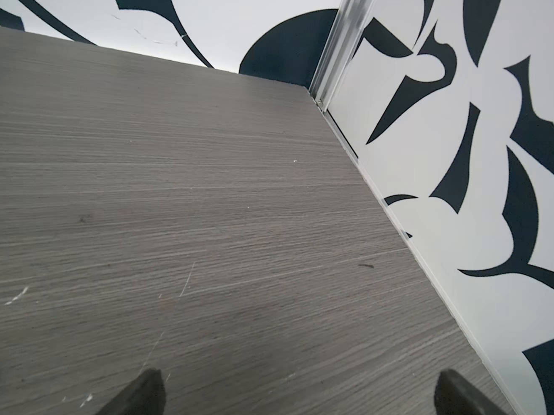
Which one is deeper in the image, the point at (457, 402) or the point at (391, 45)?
That's the point at (391, 45).
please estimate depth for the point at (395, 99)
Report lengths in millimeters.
About 404 mm.
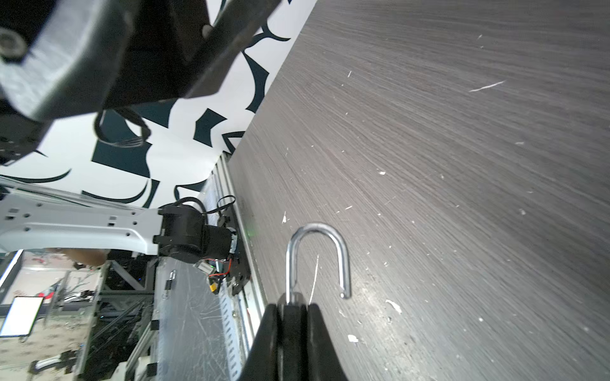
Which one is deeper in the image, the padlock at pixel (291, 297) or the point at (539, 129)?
That's the point at (539, 129).
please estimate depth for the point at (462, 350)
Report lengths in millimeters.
About 166 mm.
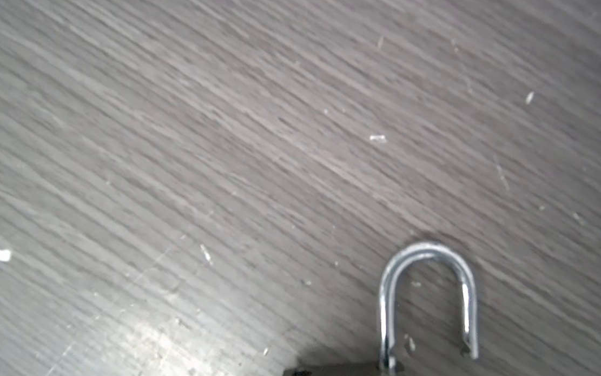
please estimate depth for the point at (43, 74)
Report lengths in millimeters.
About 119 mm.
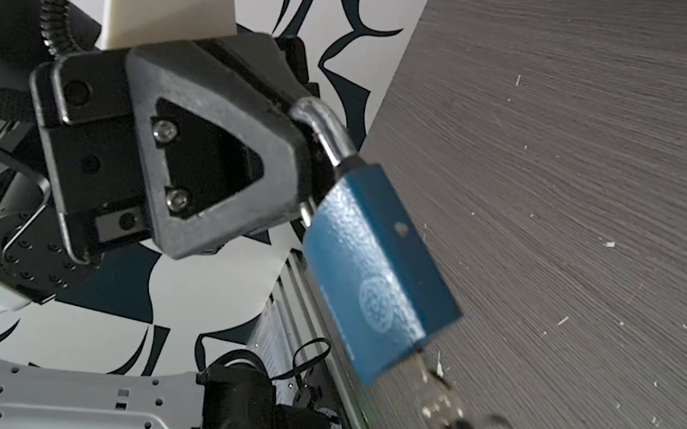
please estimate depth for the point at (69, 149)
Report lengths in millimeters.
About 166 mm.
